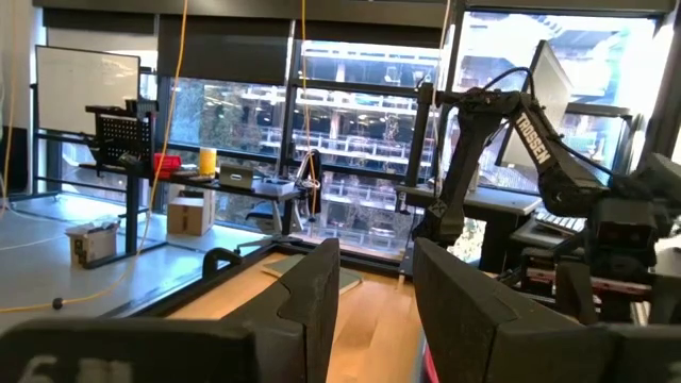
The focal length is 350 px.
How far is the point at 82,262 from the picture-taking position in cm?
272.3

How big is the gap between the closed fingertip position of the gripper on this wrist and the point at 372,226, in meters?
2.619

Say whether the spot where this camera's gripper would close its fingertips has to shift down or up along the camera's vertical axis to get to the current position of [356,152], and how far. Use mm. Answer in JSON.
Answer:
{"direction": "up", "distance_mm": 347}

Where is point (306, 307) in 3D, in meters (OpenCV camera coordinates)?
(-0.007, 0.021, 0.063)

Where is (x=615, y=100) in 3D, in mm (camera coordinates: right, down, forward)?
(1759, -611, 2203)

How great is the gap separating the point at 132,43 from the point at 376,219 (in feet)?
8.967

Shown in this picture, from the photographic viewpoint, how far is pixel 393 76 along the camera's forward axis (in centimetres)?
258.4

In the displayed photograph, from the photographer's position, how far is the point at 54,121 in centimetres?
309.3

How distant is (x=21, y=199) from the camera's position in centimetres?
333.8

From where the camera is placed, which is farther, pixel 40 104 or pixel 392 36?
pixel 40 104

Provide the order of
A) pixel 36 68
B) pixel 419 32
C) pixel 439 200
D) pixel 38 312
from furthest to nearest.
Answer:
pixel 36 68
pixel 419 32
pixel 38 312
pixel 439 200

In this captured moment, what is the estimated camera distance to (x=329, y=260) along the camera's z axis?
0.087 m

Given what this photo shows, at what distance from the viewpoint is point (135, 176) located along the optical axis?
2.382 metres

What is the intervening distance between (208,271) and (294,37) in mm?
2488

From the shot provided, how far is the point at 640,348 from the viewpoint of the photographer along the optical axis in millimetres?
35

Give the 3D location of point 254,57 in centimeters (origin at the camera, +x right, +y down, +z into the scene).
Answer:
(-74.6, -115.1, 288.1)

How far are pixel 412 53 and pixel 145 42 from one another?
239.6 centimetres

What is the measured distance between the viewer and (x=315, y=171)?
2772mm

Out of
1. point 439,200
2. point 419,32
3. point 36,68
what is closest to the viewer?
point 439,200

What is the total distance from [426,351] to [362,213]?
7.361ft

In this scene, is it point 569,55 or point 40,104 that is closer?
point 569,55

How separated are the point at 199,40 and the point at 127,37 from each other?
0.745 m

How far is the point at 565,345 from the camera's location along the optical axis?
0.139 feet

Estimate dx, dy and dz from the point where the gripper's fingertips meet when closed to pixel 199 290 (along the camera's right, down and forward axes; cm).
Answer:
(-25.3, 14.3, 46.7)

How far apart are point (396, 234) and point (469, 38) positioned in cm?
150.0

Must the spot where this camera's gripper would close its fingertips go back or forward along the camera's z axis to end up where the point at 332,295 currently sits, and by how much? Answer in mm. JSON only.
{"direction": "back", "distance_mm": 24}
